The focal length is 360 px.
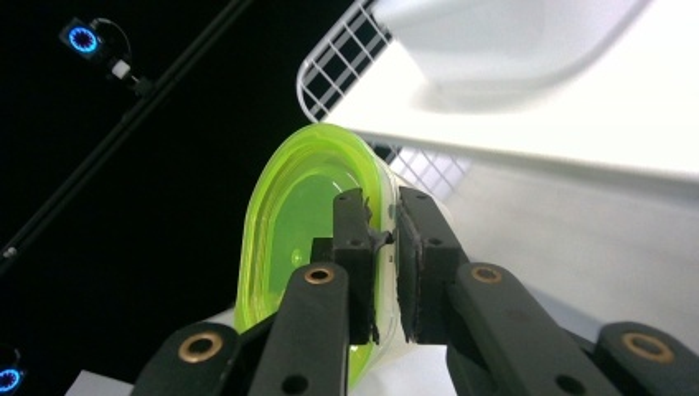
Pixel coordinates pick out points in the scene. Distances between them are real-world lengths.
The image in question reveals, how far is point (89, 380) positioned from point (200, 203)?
2.201 ft

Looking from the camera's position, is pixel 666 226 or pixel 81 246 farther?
pixel 81 246

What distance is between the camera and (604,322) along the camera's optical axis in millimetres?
256

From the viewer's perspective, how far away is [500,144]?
164 millimetres

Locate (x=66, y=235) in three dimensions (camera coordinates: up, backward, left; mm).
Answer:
(-104, -984, 781)

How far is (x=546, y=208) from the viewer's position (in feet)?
1.14

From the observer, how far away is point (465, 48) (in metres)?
0.18

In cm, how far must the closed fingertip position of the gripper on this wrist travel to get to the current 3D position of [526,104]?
10.7

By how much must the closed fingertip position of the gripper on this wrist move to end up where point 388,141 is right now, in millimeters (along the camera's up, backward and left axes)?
(47, -146, -20)

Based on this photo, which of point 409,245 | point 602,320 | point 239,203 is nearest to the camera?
point 409,245

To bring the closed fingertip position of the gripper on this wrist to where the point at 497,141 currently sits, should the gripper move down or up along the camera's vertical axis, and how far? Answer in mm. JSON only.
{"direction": "up", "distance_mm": 33}

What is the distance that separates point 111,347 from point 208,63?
93.5 cm

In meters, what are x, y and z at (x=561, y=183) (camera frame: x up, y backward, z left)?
(0.013, -0.352, -0.210)

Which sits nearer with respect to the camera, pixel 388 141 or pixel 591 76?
pixel 591 76

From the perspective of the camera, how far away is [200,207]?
3.724ft

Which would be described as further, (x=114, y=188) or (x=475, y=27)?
(x=114, y=188)

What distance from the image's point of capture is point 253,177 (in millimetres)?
1193

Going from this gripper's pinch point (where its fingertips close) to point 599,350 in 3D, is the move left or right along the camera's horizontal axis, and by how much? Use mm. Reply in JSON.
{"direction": "right", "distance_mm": 31}

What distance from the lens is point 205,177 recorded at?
112.1cm

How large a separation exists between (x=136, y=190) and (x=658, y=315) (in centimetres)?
115.3

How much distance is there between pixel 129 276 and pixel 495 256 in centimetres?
111.9

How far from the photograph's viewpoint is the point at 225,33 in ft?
3.37

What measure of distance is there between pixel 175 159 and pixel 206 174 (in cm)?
10.0

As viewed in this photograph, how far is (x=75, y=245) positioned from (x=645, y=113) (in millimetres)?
1247

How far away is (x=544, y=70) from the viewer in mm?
159

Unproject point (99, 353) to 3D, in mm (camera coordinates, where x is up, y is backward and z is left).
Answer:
(-491, -1117, 783)

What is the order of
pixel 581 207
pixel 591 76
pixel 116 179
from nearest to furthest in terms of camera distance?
pixel 591 76
pixel 581 207
pixel 116 179
